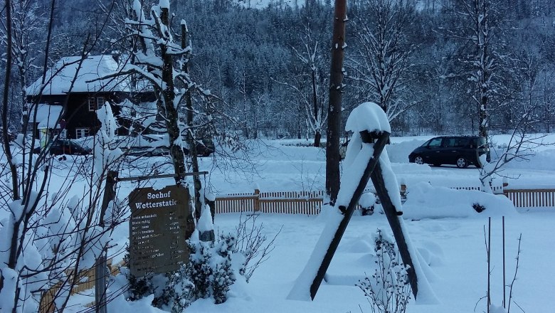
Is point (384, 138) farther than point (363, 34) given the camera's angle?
No

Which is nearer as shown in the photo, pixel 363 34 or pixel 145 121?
pixel 145 121

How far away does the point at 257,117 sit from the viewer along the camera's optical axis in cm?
5581

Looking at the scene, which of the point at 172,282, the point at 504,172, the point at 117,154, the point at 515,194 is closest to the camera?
the point at 117,154

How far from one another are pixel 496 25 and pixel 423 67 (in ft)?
77.1

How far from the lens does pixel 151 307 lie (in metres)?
4.32

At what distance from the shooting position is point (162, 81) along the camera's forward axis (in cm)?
678

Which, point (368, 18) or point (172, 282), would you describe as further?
point (368, 18)

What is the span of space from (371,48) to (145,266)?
22028mm

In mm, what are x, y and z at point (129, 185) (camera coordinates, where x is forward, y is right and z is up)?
(17359, -5665, -1100)

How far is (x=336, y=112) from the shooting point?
12.6 m

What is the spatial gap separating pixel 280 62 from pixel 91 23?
7414 cm

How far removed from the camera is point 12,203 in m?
2.10

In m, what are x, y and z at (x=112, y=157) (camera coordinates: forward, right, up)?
(3.57, -1.29, -0.01)

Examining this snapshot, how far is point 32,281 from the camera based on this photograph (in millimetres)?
2338

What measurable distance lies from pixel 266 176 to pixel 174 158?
45.9 ft

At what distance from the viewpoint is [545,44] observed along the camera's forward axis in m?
61.3

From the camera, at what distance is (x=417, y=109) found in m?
60.9

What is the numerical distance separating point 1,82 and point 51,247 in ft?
6.26

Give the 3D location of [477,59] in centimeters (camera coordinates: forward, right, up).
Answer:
(2269, 1000, 485)

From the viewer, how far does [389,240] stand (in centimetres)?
693

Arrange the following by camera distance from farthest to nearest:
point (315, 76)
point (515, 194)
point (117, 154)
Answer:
point (315, 76) > point (515, 194) > point (117, 154)

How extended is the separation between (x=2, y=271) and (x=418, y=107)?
6300cm
